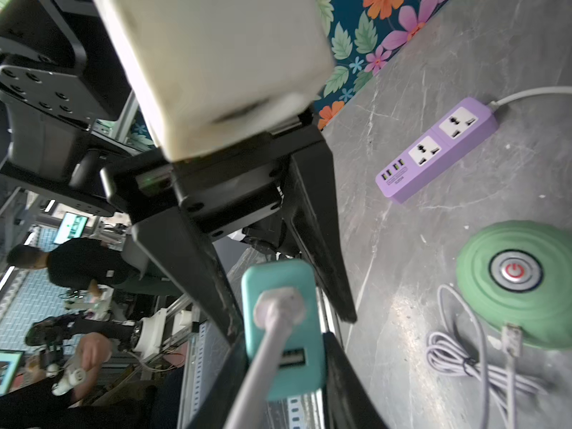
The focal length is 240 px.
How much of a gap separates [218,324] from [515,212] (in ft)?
1.110

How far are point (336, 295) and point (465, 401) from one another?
0.851 feet

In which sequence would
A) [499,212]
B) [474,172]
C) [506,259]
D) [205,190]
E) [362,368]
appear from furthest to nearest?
[362,368]
[474,172]
[499,212]
[506,259]
[205,190]

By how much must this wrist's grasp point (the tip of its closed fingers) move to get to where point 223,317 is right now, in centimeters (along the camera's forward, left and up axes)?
(1.4, 2.7, 0.4)

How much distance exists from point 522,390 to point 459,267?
5.35 inches

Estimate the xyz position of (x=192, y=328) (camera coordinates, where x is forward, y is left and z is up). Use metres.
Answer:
(0.774, 0.303, -0.342)

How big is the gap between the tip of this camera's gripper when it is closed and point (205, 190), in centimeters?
6.8

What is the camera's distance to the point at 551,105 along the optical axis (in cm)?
28.3

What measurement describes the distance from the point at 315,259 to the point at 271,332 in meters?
0.063

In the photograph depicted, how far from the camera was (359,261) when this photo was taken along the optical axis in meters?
0.409

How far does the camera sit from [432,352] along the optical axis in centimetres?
29.5

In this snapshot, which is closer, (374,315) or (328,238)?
(328,238)

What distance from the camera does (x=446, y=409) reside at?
27.0 cm

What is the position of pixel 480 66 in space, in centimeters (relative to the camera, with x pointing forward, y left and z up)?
(36.2, -29.0, 20.7)

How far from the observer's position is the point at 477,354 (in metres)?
0.265

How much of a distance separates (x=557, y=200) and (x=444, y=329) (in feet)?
0.569

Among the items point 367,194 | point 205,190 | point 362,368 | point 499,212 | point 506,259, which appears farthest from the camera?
point 367,194

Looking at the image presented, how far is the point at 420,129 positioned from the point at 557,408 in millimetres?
344

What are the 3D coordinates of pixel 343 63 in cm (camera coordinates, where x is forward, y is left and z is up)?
(57.0, -13.6, 33.7)

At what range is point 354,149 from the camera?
50.6 centimetres

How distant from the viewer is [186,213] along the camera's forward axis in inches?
4.36

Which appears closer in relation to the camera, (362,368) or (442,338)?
(442,338)

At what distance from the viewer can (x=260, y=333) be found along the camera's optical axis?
2.88 inches

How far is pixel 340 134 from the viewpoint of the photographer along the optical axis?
1.818 feet

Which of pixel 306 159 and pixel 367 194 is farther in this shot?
pixel 367 194

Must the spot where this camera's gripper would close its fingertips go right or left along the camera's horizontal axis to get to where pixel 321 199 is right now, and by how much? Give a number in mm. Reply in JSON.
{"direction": "right", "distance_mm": 19}

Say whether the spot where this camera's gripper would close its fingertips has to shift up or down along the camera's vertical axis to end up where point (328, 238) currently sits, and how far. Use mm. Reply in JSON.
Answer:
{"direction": "up", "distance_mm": 38}
